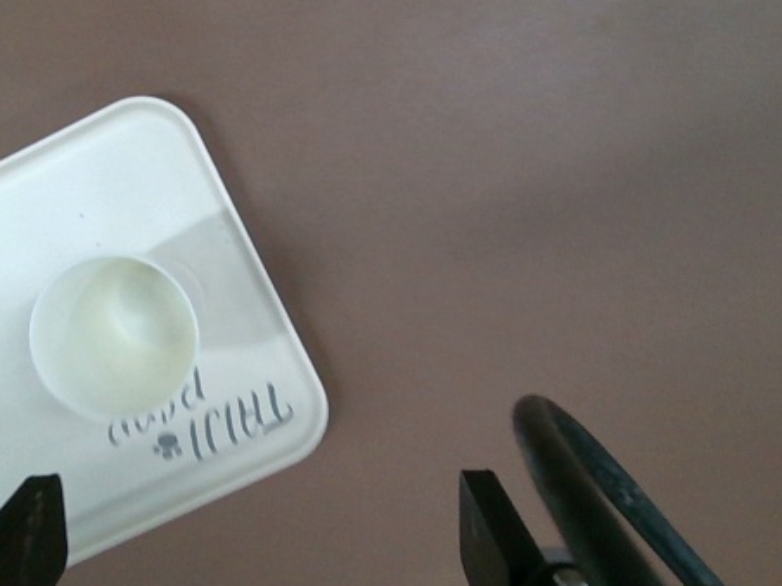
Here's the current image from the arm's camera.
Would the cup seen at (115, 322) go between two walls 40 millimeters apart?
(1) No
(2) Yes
(1) No
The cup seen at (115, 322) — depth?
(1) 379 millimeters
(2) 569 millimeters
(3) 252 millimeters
(1) 379 millimeters
